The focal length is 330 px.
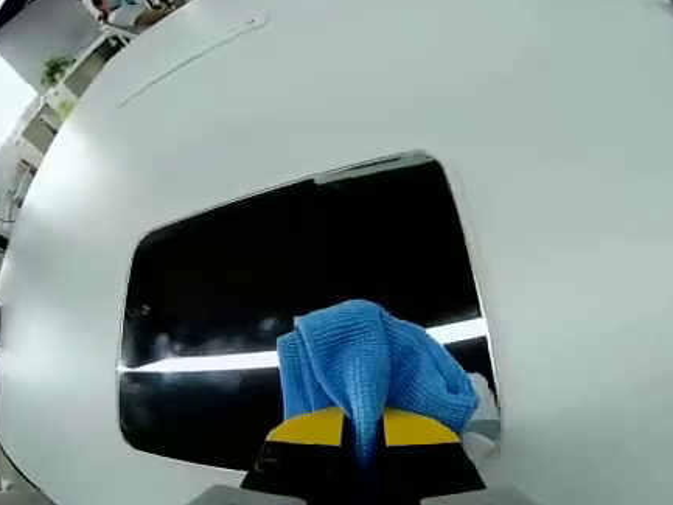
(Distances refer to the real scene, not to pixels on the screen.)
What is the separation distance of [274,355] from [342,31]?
304mm

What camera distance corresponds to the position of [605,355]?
0.10 m

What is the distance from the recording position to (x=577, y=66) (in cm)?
17.3

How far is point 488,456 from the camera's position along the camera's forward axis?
103 millimetres

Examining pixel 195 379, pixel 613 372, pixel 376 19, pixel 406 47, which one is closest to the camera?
pixel 613 372

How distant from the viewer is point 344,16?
29.8 cm

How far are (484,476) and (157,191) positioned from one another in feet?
1.00

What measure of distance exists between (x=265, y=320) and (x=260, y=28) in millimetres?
394

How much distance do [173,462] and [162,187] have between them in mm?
219

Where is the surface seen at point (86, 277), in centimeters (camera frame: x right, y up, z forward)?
(-24.6, -2.2, 25.1)

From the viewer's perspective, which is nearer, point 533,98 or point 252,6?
point 533,98

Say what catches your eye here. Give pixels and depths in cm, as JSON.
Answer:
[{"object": "bunched blue cloth", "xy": [366, 367], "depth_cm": 9.9}, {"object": "big white table", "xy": [575, 118], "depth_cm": 15.5}]

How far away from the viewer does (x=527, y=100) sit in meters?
0.17

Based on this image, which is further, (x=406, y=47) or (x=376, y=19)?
(x=376, y=19)

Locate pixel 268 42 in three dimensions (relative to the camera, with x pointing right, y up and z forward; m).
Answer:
(-0.081, 0.247, 0.321)

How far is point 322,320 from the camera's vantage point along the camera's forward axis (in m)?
0.11

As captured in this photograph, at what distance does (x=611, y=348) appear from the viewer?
104 millimetres

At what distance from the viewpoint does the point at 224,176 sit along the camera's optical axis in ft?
0.74
